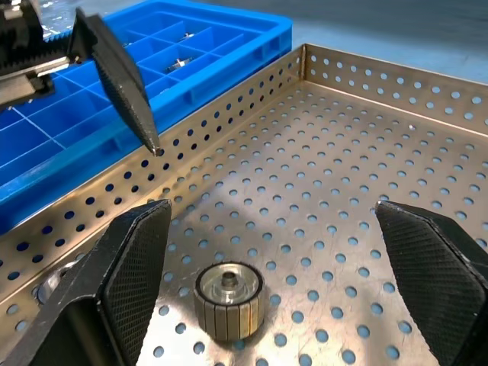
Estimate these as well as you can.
camera to the metal roller @ column 229, row 293 distance pls
In mm, please. -> about 147 mm
Set the gripper width for the metal roller @ column 229, row 293: how wide is it in mm? -> about 33 mm
